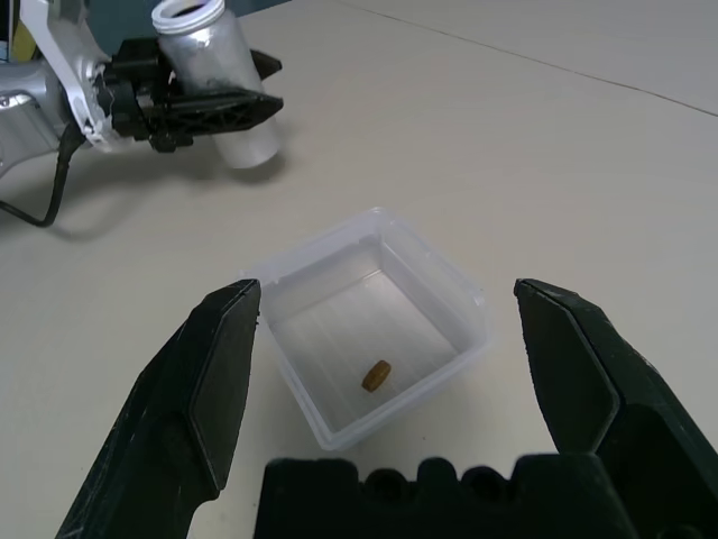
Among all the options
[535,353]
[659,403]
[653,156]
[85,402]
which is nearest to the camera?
[659,403]

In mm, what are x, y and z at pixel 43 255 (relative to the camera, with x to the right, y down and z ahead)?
(-253, -12, 359)

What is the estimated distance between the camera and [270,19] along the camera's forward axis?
760mm

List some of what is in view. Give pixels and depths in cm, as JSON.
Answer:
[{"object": "bottle", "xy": [217, 76], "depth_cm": 29.2}, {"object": "box", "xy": [375, 326], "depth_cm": 26.9}, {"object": "medicine", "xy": [375, 376], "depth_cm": 23.6}]

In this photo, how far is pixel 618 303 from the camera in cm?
25.0

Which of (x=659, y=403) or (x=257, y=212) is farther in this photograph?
(x=257, y=212)

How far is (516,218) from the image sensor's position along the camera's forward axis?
31.2 centimetres

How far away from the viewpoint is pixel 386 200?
34.6 cm

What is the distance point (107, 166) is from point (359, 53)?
347 millimetres

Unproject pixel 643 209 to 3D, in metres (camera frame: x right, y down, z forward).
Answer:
(0.202, -0.042, 0.302)

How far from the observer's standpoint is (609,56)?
18.94 inches

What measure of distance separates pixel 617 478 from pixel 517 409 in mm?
145

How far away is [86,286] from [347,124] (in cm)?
27.8

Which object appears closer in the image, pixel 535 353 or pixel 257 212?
pixel 535 353

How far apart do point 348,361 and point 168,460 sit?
181 mm

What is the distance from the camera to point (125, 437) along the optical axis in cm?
7.2

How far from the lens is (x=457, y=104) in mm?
445

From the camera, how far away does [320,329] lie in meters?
0.270
